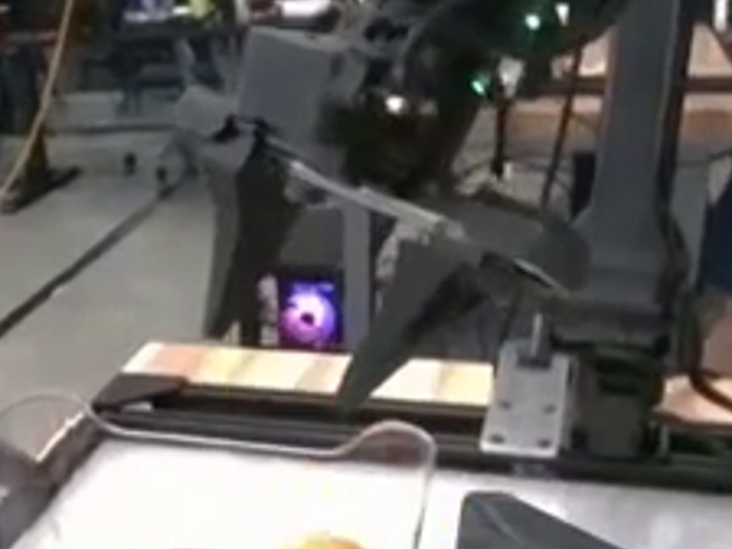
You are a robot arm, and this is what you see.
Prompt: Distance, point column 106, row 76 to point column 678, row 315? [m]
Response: 4.711 meters

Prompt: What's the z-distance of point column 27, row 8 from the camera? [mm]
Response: 4475 millimeters

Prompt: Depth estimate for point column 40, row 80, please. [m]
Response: 4.708 meters

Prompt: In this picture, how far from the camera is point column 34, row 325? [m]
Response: 3.452 meters

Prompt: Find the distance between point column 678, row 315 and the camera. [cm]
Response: 67.7 centimeters

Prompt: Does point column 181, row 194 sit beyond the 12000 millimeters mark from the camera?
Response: no

